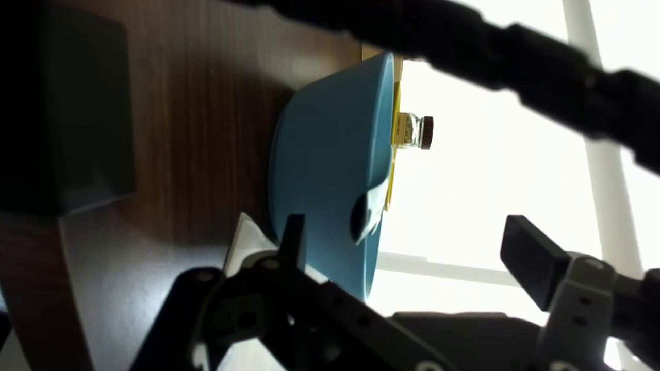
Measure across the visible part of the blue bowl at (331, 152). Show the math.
Actual size: about 12.2 cm
Edges: (314, 268), (344, 69)
Apparent size = sqrt((344 - 314)^2 + (268 - 69)^2) = 201 px
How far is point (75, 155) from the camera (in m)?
0.09
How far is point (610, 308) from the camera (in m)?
0.09
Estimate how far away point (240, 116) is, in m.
0.19
